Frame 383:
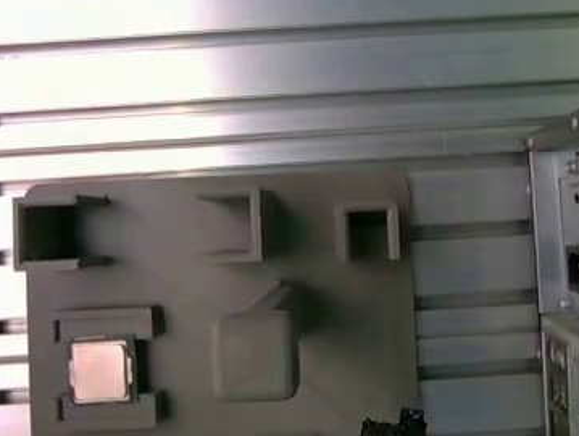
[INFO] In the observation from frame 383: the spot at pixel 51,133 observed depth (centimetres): 38.7
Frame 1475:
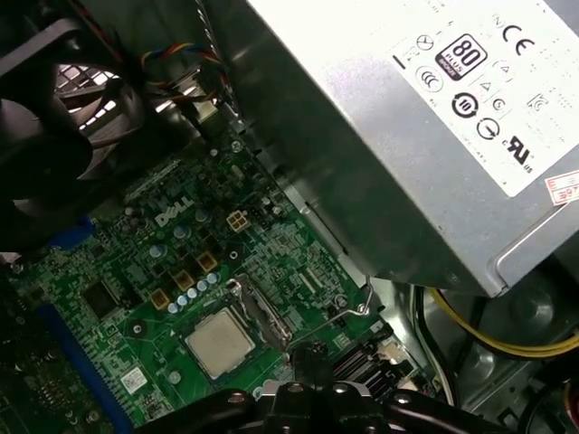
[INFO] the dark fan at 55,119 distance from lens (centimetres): 12.7
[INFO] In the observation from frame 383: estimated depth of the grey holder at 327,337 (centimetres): 36.4
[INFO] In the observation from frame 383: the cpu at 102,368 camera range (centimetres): 36.2
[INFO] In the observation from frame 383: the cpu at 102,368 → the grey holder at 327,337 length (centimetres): 12.4
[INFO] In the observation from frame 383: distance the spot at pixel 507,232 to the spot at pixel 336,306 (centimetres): 10.7
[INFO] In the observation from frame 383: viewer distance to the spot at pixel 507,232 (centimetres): 35.9
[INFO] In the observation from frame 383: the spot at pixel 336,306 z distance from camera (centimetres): 36.4
